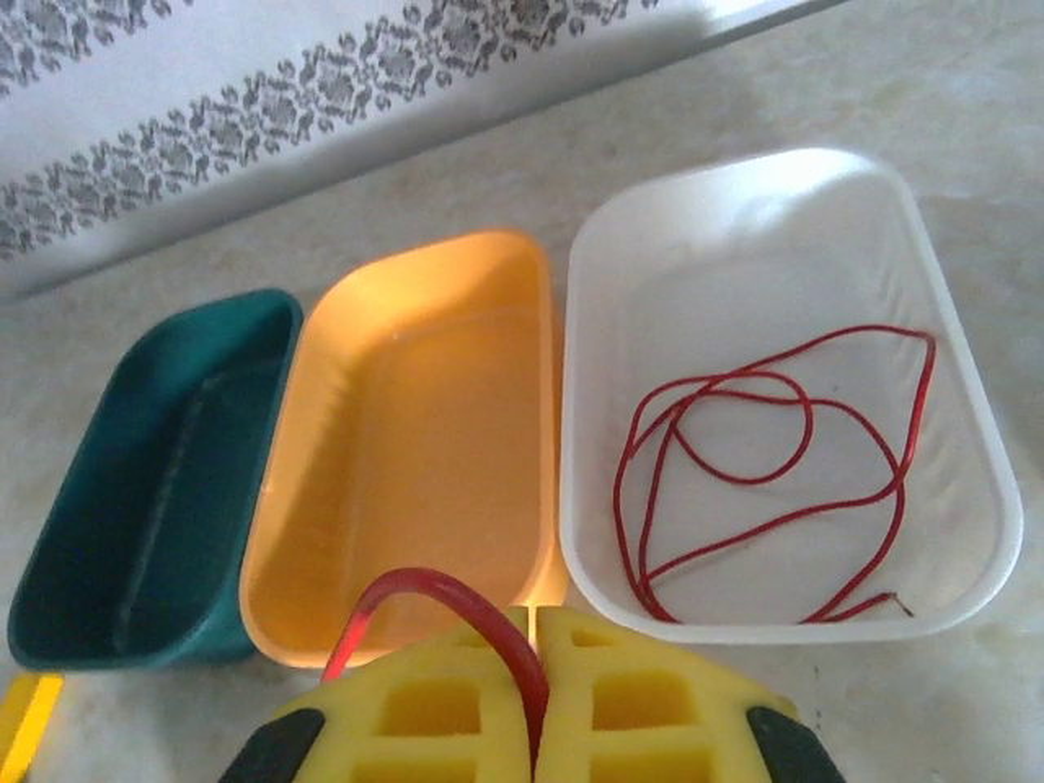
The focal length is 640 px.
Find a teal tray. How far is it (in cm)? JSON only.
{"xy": [128, 586], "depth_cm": 42.1}
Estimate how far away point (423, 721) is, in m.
0.07
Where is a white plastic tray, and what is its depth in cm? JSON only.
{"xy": [708, 269], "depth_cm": 38.2}
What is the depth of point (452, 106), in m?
0.56
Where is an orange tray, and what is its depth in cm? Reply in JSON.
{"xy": [415, 452], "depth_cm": 39.6}
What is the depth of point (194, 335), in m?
0.47
